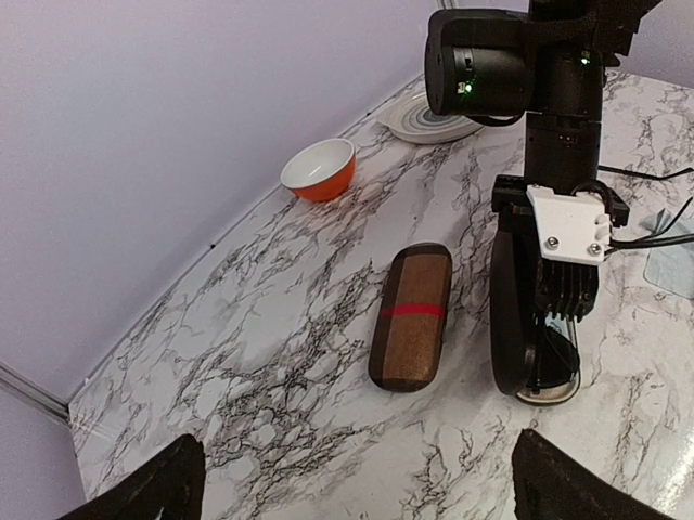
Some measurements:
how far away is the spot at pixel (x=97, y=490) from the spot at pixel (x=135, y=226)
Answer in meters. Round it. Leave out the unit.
0.40
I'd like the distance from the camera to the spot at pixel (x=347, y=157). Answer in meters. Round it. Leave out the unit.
0.53
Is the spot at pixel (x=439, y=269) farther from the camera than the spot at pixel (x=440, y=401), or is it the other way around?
spot at pixel (x=439, y=269)
